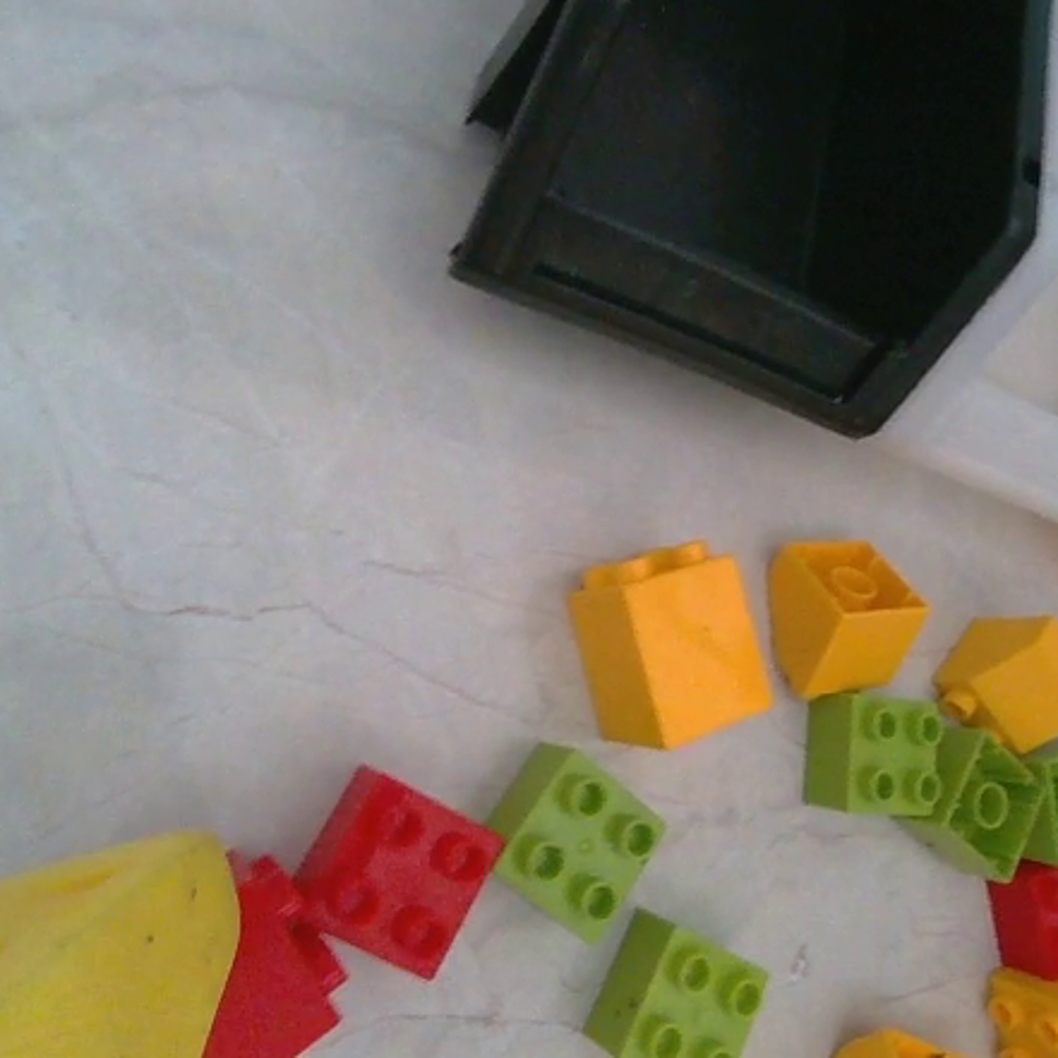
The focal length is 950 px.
- Ignore everything else; how wide is the square green brick at (579, 833)? [metres] Roughly is fine.
- 0.03 m.
- Tell me the width of the green lego at (874, 742) in the real world. [metres] Roughly is fine.
- 0.04 m.
- How far does the camera sit from the green lego at (874, 742)? [metres] Roughly is fine.
- 0.25 m.
- Jaw opening for the red lego at (394, 874)? [metres] Roughly is fine.
- 0.03 m.
